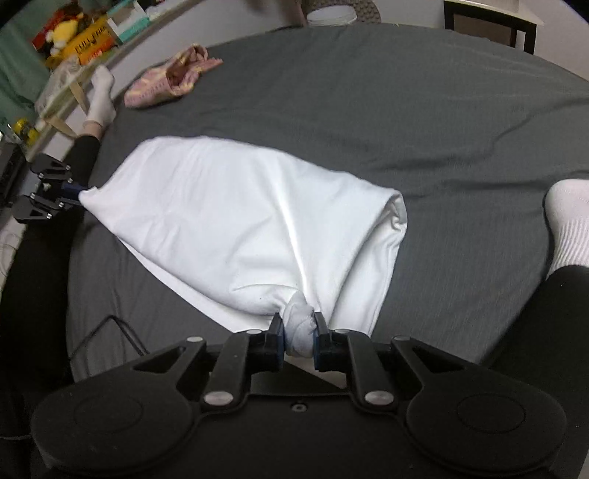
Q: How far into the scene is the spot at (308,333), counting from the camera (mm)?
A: Close to 128 mm.
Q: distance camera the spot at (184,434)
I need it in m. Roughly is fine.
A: Roughly 0.04 m.
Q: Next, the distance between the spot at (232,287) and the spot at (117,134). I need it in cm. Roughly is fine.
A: The distance is about 63 cm.
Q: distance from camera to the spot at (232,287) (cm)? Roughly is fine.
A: 17 cm from the camera.
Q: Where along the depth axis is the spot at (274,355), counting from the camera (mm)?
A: About 100 mm from the camera.
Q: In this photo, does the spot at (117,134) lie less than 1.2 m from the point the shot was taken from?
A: yes
